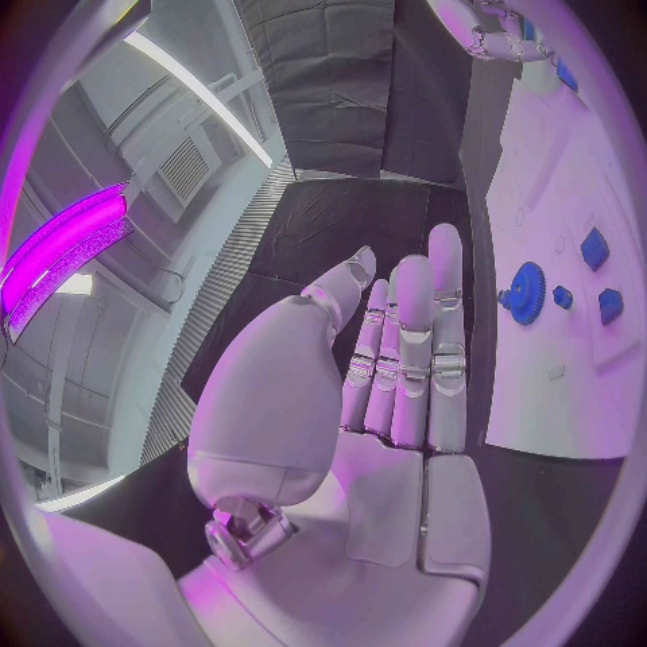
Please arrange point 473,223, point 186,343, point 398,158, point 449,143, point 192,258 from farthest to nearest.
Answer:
1. point 192,258
2. point 186,343
3. point 398,158
4. point 449,143
5. point 473,223

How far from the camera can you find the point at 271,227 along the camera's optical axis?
1.184 metres

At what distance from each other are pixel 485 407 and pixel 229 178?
2.509 m

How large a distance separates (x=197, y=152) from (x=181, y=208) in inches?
20.76

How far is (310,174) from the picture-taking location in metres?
1.279

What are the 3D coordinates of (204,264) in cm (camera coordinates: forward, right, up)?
(134.6, -106.0, 41.2)

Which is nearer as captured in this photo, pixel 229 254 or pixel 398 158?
pixel 398 158

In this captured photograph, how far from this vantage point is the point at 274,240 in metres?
1.128

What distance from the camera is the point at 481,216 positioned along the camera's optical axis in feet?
0.932

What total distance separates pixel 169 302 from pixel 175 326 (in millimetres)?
292

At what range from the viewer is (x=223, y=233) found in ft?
4.578

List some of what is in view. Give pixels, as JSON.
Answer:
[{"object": "knob", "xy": [526, 289]}]

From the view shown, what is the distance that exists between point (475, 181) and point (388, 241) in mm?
586

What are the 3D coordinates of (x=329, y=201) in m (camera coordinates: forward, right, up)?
(1.104, 0.019, 0.647)

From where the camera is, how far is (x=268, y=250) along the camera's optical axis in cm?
111.6

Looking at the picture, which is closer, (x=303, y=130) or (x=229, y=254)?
(x=303, y=130)

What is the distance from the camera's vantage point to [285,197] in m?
1.257

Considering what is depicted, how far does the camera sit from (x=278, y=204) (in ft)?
4.110
